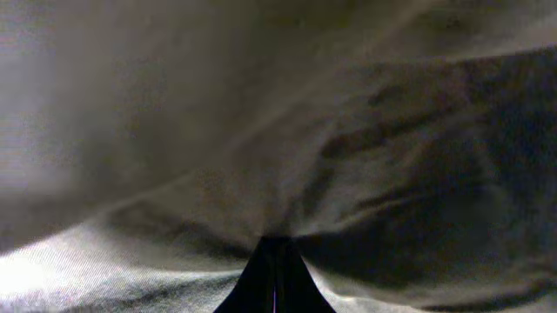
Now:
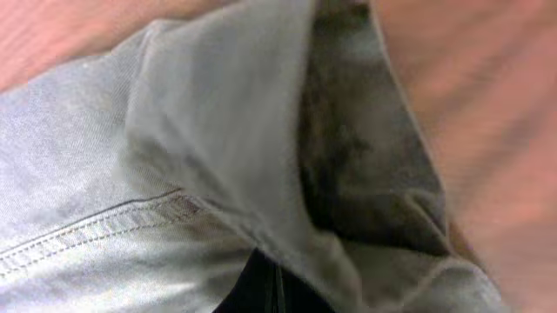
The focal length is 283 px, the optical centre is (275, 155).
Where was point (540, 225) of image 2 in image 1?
out of view
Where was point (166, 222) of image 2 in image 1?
out of view
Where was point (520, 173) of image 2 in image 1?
out of view
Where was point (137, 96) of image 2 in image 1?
out of view
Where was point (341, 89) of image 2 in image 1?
out of view
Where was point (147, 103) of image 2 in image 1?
out of view
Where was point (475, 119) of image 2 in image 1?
out of view
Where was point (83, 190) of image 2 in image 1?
out of view
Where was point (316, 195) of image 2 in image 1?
out of view
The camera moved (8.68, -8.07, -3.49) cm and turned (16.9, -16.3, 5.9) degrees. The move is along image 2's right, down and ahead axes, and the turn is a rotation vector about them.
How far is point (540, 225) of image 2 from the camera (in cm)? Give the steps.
Same point in image 1: out of view, so can't triangulate
Depth ≈ 8.6 cm
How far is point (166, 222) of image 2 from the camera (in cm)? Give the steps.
Same point in image 1: out of view, so can't triangulate
Depth ≈ 11.7 cm
